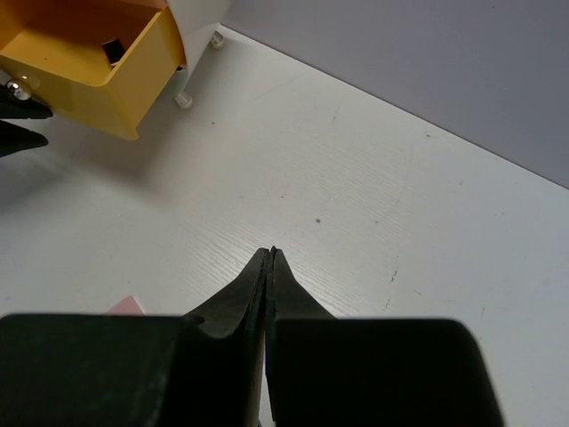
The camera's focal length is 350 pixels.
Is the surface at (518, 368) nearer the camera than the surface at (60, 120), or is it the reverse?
surface at (518, 368)
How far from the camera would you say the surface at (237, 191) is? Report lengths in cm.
45.4
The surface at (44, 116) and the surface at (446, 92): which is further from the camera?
surface at (446, 92)
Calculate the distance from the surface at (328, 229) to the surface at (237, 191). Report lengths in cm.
12.7
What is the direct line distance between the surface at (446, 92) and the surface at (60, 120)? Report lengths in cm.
53.8
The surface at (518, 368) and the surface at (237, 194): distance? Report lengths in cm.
37.7
